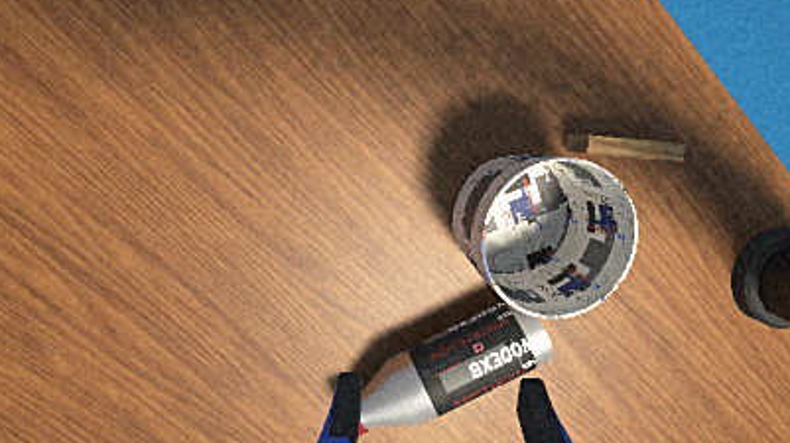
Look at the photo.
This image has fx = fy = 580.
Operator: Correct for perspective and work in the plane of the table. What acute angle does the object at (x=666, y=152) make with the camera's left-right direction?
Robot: about 5°
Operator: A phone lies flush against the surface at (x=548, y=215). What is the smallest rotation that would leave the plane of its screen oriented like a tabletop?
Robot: about 0°
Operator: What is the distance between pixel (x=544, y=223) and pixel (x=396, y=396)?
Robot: about 18.3 centimeters
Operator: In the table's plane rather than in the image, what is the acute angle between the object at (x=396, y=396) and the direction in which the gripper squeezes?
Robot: about 26°
